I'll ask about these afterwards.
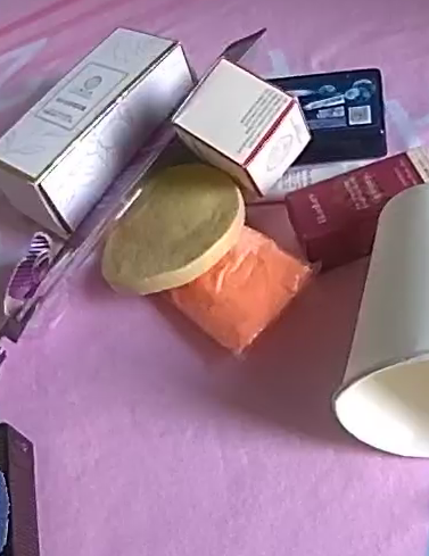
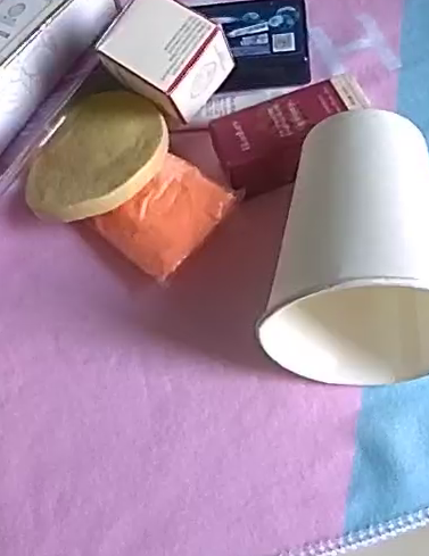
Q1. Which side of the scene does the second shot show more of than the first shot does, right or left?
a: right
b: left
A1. a

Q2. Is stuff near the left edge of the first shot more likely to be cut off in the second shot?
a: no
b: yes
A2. b

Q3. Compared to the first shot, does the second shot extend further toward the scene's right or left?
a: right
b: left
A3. a

